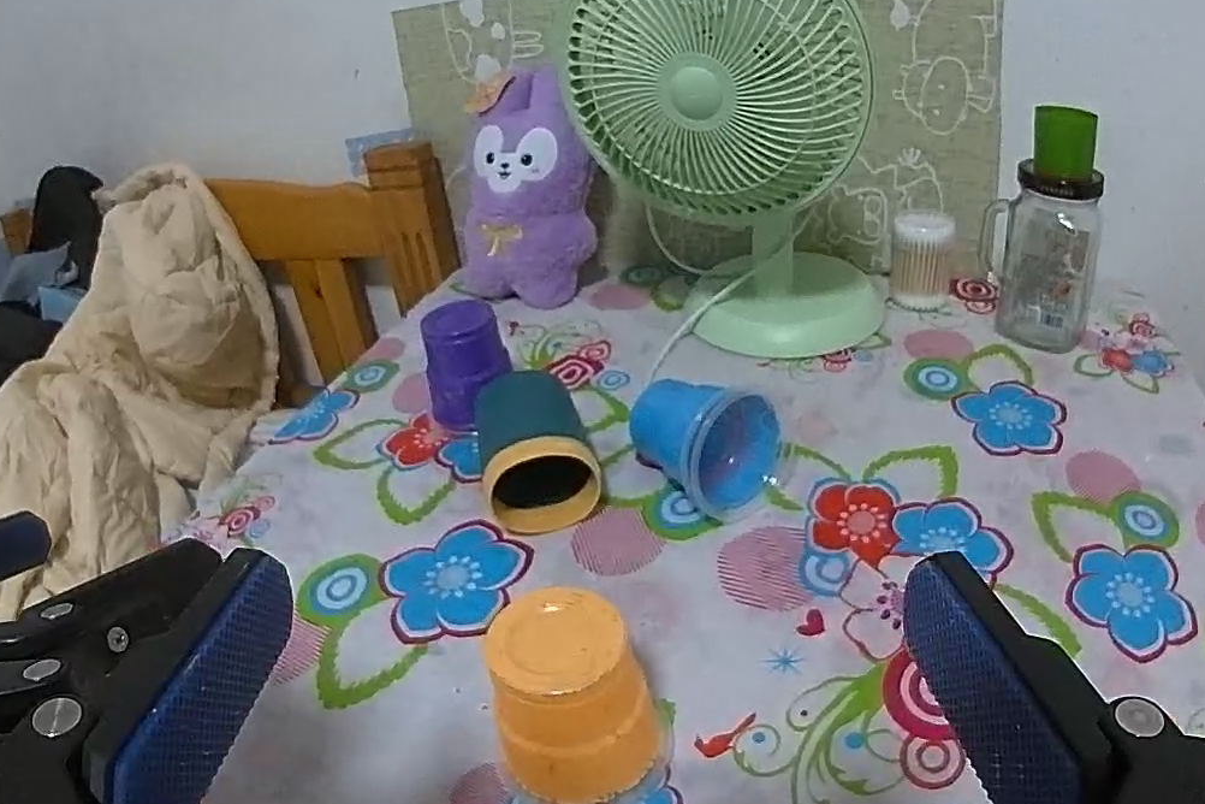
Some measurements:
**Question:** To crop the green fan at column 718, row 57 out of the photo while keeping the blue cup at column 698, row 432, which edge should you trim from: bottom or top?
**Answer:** Top

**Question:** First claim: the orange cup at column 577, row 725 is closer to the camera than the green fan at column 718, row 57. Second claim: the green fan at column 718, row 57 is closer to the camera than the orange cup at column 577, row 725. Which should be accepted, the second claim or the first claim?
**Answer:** The first claim

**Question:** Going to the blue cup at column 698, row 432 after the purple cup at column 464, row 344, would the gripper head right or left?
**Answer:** Right

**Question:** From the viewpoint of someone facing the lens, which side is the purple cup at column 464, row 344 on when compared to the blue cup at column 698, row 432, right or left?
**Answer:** Right

